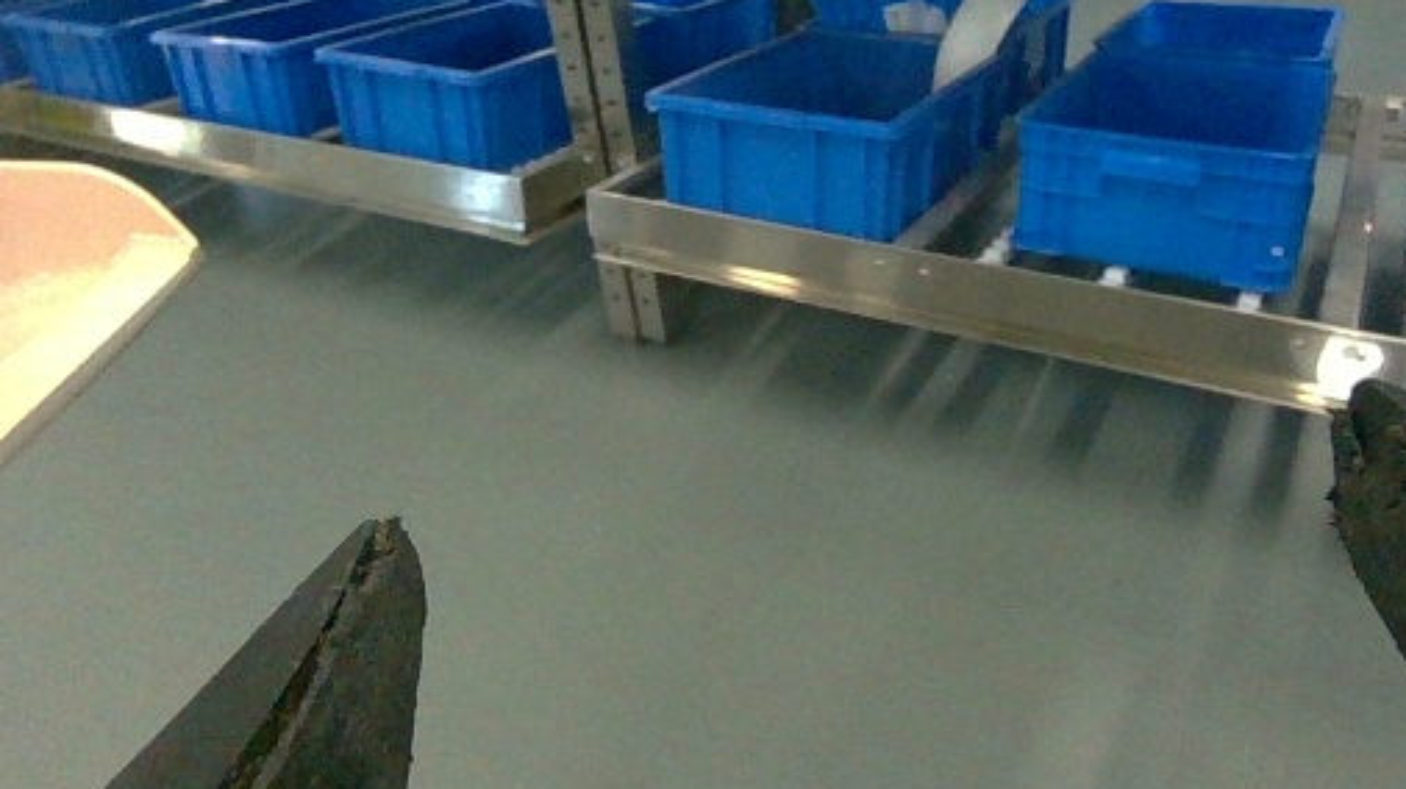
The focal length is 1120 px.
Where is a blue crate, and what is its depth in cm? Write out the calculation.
Location: (1165, 165)
Edge pixels: (1021, 129), (1314, 183)
Size in the image = sqrt((1314 - 1021)**2 + (183 - 129)**2) = 298 px
Physical size ~ 31.9 cm
Depth = focal length * physical size / size in the image = 1120 * 31.9 / 298 = 119.9 cm
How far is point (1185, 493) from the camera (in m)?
1.485
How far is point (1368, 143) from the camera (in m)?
1.701
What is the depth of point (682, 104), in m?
1.416
